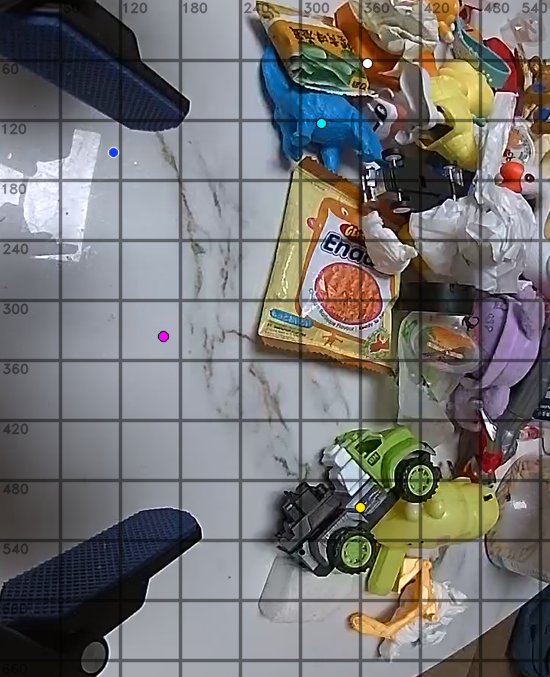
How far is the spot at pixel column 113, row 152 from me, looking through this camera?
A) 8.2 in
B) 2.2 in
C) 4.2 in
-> A
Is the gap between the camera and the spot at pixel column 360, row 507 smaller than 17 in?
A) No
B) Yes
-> B
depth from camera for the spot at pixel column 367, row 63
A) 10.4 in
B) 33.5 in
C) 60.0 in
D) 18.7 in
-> A
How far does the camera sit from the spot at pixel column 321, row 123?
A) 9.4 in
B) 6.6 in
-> A
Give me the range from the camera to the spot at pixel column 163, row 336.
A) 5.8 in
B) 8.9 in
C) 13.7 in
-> B
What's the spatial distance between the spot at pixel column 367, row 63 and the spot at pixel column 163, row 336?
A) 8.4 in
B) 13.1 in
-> A
